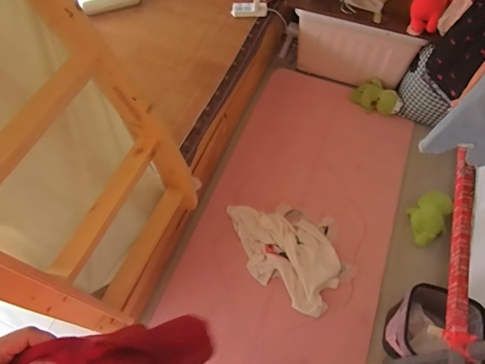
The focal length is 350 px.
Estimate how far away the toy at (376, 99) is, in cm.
174.0
